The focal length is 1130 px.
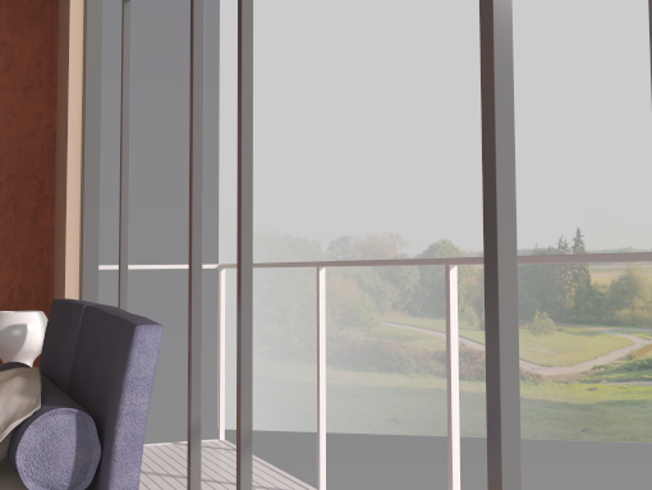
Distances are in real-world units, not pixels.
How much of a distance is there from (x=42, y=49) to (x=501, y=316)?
5685 millimetres

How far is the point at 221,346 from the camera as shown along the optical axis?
22.0ft

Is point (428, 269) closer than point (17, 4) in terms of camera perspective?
No

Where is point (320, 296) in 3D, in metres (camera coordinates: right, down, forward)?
(-0.02, 0.22, 5.02)

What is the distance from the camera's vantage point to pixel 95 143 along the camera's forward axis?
21.2 ft

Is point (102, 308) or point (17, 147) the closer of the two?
point (102, 308)

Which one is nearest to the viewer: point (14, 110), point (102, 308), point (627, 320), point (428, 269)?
point (102, 308)

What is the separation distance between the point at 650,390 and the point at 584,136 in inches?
200

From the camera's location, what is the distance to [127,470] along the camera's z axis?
252cm

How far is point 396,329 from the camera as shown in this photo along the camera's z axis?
2338 cm

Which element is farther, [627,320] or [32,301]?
[627,320]

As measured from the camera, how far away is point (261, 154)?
80.4 feet

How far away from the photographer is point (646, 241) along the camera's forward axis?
21661 mm

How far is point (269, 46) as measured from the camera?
24486 millimetres

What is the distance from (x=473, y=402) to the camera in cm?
2280

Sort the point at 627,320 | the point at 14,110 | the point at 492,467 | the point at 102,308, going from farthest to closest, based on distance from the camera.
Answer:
the point at 627,320, the point at 14,110, the point at 102,308, the point at 492,467

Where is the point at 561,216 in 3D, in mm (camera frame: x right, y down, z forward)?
(4671, -551, 22227)

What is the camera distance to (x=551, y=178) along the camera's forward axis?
73.2ft

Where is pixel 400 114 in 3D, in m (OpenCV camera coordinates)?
(1.55, -2.71, 23.42)

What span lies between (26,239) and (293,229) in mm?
17329

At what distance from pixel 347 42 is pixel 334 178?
2.89 m

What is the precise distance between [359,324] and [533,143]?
5170 mm

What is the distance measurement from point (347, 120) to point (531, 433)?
24.3 ft
